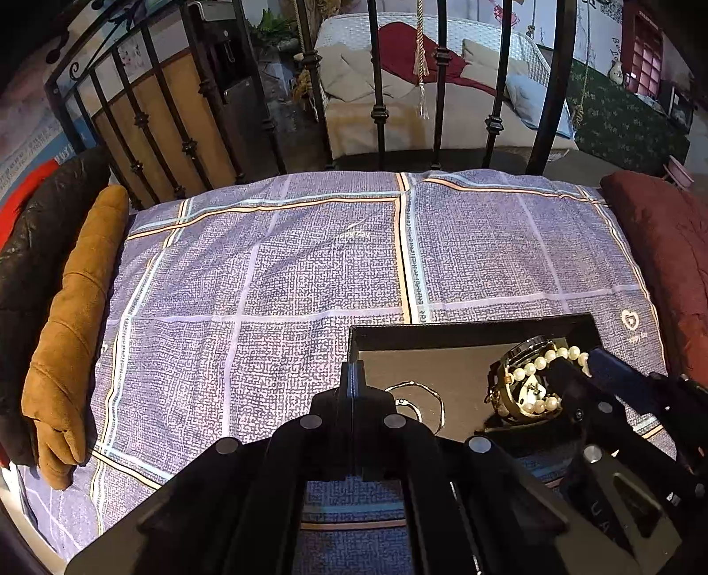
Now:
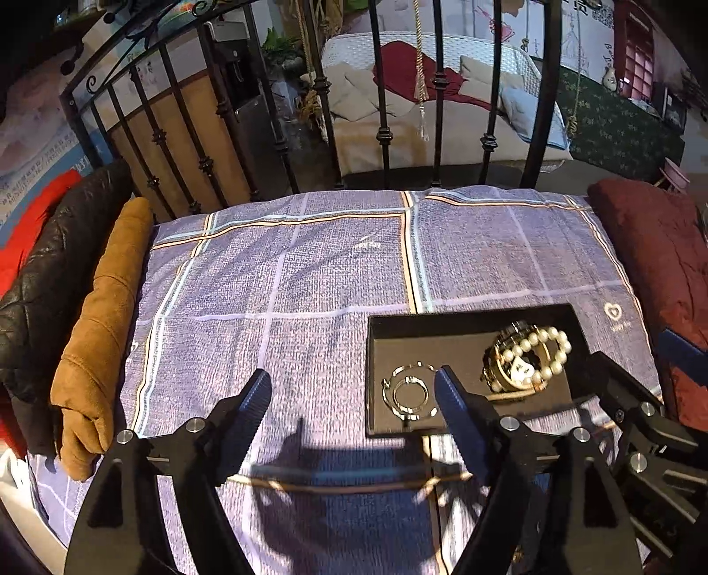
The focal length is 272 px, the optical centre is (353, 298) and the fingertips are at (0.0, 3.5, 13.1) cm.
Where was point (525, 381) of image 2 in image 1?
[537, 407]
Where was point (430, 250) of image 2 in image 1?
[428, 242]
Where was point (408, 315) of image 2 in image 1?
[399, 325]
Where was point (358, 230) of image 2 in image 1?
[345, 216]
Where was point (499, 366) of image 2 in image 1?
[508, 388]
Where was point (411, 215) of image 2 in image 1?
[407, 200]
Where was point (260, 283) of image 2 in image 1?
[230, 279]
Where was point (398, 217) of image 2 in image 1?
[392, 202]
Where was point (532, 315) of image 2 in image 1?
[547, 326]
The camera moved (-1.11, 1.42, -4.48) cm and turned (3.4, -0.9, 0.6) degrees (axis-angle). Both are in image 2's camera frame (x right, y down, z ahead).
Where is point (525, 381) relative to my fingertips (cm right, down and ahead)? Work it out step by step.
In image 1: (537, 407)
Lens distortion: too large to triangulate
Depth ≈ 17.8 cm
Right of the camera ≈ 13.7 cm
Down from the camera ≈ 6.7 cm
Offset = (right, down, depth) − fingertips = (13.7, 6.7, 17.8) − (0.0, 3.5, 13.1) = (13.7, 3.2, 4.7) cm
Between the fingers? no
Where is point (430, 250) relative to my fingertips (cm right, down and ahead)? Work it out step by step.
In image 1: (428, 242)
Lens distortion: small
Without the rotation = (428, 242) rotated by (-3.4, 0.9, -0.6) degrees = (431, 258)
Shift in y = 258 − 250 = 8 px, too small to triangulate
Depth ≈ 30.2 cm
Right of the camera ≈ 8.8 cm
Down from the camera ≈ -5.5 cm
Offset = (right, down, depth) − fingertips = (8.8, -5.5, 30.2) − (0.0, 3.5, 13.1) = (8.8, -9.0, 17.1) cm
Between the fingers? no
